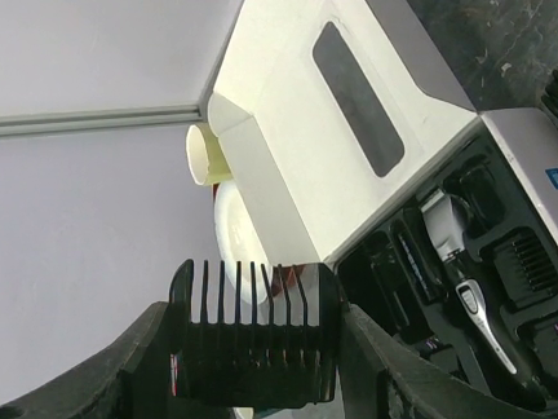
<question>closer to camera: the spot at (40, 362) or the spot at (264, 111)?</question>
<answer>The spot at (264, 111).</answer>
<question>closer to camera: the spot at (137, 100) or the spot at (327, 182)?</question>
<answer>The spot at (327, 182).</answer>
<question>closer to camera: the spot at (62, 210) or the spot at (244, 29)?</question>
<answer>The spot at (244, 29).</answer>
<question>How far is the spot at (262, 132) from me, looking through this camera? No need to be exact.</question>
<answer>About 62 centimeters.</answer>
<question>So how far is the spot at (244, 29) from the spot at (327, 182)? No need to be exact.</question>
<answer>About 18 centimeters.</answer>
<question>How far from the spot at (40, 362) is the spot at (137, 100)? No need to be exact.</question>
<answer>About 51 centimeters.</answer>
